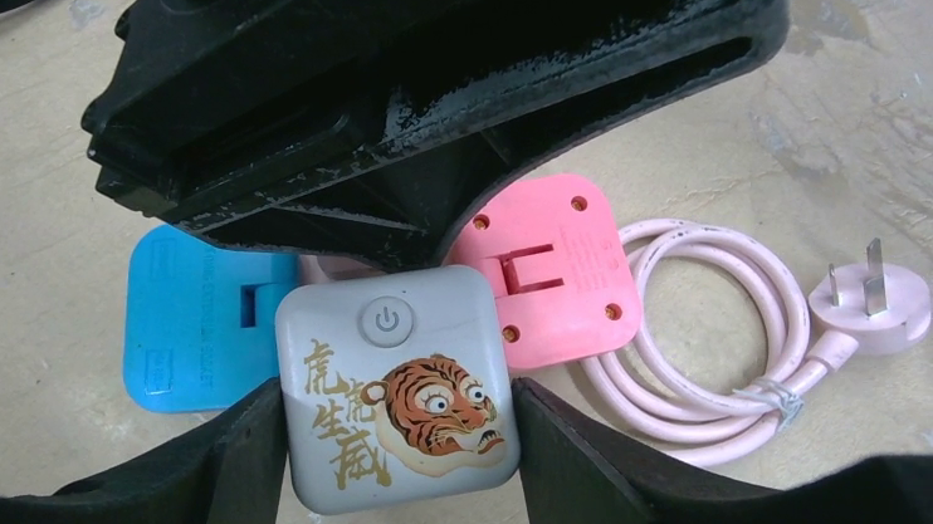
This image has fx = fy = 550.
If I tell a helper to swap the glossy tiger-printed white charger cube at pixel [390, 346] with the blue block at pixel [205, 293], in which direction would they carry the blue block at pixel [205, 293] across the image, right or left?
Right.

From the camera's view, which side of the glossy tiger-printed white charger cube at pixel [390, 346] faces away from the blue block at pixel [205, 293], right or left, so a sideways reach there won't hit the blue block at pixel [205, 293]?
Right.

